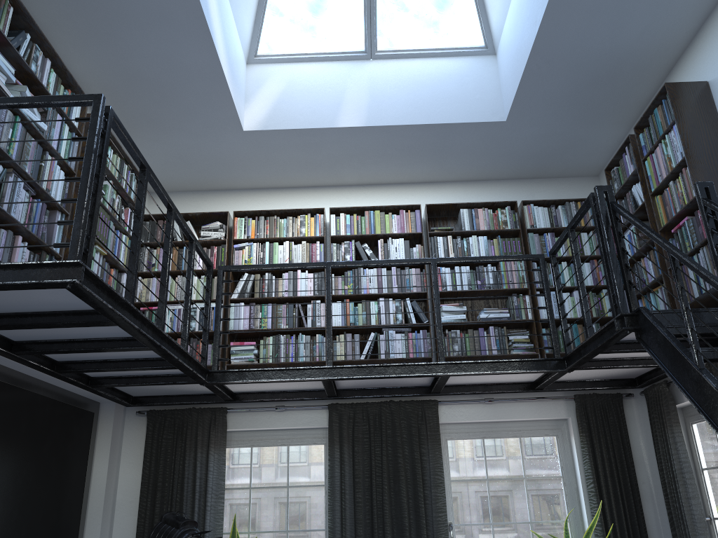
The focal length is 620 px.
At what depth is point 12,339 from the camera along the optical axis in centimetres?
354

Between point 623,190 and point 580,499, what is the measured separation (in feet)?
8.43

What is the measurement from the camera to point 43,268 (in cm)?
253

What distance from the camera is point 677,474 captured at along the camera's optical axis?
458 cm

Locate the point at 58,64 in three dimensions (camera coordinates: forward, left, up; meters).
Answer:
(3.84, 1.85, 1.11)

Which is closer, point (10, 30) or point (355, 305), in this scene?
point (10, 30)

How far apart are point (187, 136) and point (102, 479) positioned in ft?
9.44

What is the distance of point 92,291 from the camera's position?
2617mm

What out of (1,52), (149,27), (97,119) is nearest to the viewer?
(97,119)

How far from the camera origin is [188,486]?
16.5 ft

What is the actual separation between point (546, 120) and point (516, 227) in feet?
3.33

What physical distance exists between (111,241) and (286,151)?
5.82 feet

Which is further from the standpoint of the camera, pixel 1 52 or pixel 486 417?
pixel 486 417

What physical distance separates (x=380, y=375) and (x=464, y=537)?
1700 millimetres

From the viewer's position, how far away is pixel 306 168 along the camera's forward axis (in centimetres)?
588

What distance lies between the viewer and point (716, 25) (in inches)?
162

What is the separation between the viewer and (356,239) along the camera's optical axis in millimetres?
5785

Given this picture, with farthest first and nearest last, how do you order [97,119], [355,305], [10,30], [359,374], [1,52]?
1. [355,305]
2. [359,374]
3. [10,30]
4. [1,52]
5. [97,119]

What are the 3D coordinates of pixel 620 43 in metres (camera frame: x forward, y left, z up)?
(4.40, -1.85, 1.42)

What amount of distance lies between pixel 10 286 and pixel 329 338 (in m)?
2.51

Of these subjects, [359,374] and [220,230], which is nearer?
[359,374]

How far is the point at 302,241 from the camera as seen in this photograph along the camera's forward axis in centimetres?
577

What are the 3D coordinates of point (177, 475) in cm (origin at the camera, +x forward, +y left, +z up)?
(510, 149, -190)
